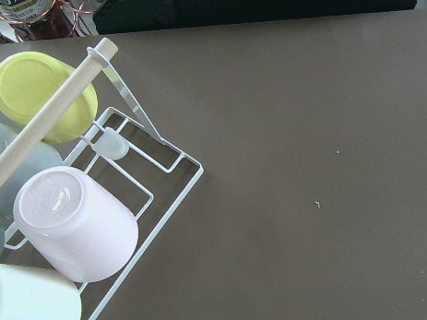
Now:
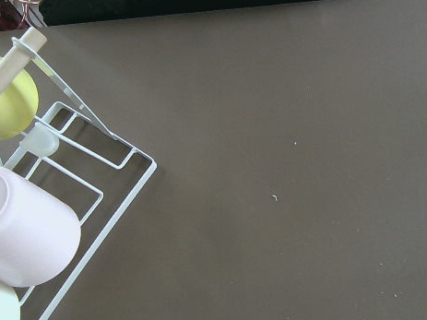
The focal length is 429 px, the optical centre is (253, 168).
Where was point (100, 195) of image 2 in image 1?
[150, 196]
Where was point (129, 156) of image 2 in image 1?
[178, 160]
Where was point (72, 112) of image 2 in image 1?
[123, 117]
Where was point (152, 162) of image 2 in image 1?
[200, 167]
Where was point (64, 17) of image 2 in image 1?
[115, 26]
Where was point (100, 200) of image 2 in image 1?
[150, 202]
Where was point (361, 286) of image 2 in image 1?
[403, 293]
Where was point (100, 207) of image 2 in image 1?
[150, 208]
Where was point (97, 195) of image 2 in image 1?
[148, 196]
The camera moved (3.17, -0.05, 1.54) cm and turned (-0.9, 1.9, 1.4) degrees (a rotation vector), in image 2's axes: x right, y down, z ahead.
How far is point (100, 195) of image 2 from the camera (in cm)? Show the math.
Match in image 1: (150, 196)
Lens distortion: small
With the camera's turn undone = (150, 196) rotated by (0.9, -1.9, -1.4) degrees = (136, 192)
Shift in x = 136 - 100 = 36 px
Pixels from centre = 136 - 253 = -117 px
Depth = (focal length * move right - pixels from centre * move ahead) / shift = (429 * 3.17 - (-117) * 1.54) / 36 = (1359.93 - (-180.18)) / 36 = 1540.11 / 36 = 42.8 cm
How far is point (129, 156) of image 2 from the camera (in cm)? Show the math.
Match in image 1: (178, 160)
Lens distortion: small
With the camera's turn undone = (178, 160) rotated by (0.9, -1.9, -1.4) degrees = (163, 155)
Shift in x = 163 - 129 = 34 px
Pixels from centre = 163 - 253 = -90 px
Depth = (focal length * move right - pixels from centre * move ahead) / shift = (429 * 3.17 - (-90) * 1.54) / 34 = (1359.93 - (-138.6)) / 34 = 1498.53 / 34 = 44.1 cm
